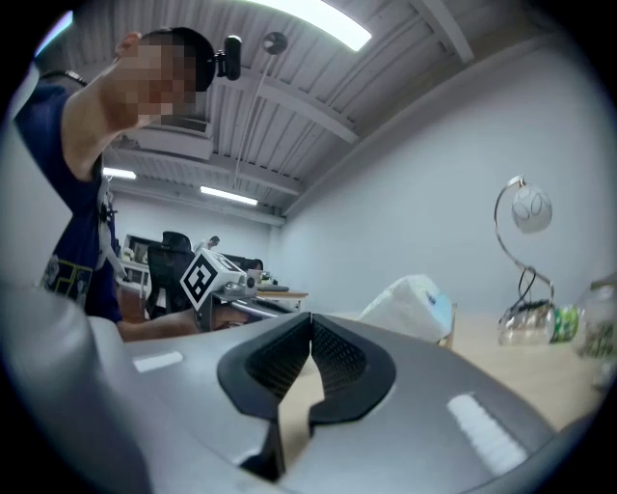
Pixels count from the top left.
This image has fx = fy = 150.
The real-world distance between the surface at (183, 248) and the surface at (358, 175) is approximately 2.21 m.
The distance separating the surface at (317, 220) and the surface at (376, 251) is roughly 1.38 m.
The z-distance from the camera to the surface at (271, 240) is 4.43 m.
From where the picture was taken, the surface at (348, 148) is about 1.98 m away.
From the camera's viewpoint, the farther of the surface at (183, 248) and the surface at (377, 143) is the surface at (377, 143).
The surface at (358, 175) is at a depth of 1.89 m.
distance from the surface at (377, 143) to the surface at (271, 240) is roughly 3.73 m
